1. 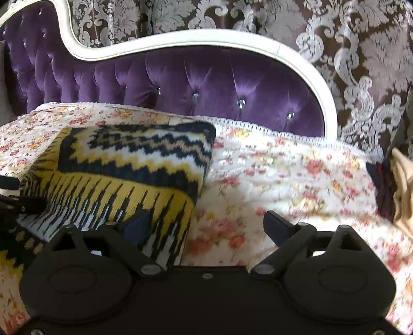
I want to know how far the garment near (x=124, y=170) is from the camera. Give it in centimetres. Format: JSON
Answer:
{"answer_cm": 16.1}
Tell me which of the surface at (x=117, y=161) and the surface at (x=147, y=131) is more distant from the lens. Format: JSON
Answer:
{"answer": "surface at (x=147, y=131)"}
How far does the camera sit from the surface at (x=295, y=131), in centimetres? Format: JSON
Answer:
{"answer_cm": 35.0}
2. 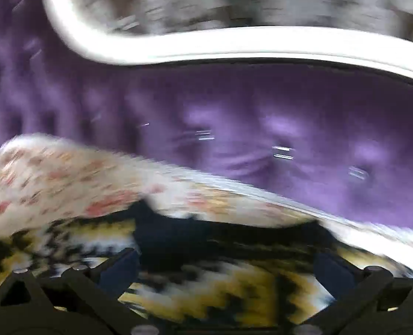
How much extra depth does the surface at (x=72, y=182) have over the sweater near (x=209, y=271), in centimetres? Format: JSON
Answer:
{"answer_cm": 11.0}
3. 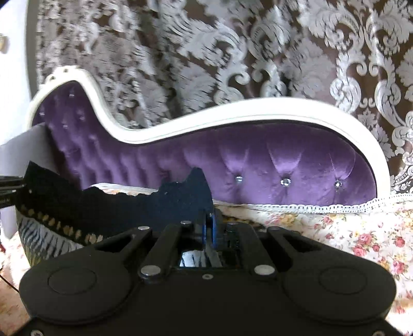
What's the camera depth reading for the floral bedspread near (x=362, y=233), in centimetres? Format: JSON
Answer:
{"answer_cm": 22.3}
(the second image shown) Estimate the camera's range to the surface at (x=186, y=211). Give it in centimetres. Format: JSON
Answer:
{"answer_cm": 26.1}
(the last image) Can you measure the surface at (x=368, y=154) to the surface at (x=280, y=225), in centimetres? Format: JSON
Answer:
{"answer_cm": 21.0}
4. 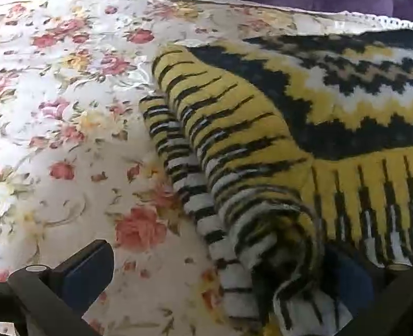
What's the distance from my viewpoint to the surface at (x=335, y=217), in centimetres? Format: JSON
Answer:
{"answer_cm": 13.8}
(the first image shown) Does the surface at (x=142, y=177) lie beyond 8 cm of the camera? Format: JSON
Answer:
{"answer": true}
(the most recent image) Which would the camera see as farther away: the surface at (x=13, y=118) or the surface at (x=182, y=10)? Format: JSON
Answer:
{"answer": "surface at (x=182, y=10)"}
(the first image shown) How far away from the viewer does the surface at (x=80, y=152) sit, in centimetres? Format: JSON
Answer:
{"answer_cm": 17.8}
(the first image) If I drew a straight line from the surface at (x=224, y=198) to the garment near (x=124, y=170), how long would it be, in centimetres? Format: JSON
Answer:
{"answer_cm": 11.0}
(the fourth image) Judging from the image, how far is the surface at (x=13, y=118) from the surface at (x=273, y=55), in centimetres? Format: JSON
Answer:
{"answer_cm": 16.4}
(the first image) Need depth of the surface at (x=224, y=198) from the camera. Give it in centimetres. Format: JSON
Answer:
{"answer_cm": 20.9}
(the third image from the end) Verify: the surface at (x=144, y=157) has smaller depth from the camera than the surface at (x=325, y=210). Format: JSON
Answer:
{"answer": false}
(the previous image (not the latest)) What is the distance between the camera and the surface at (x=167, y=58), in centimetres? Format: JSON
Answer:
{"answer_cm": 44.5}
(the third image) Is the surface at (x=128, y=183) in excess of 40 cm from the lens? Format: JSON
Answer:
{"answer": true}
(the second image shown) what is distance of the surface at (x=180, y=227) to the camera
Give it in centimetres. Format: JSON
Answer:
{"answer_cm": 24.3}
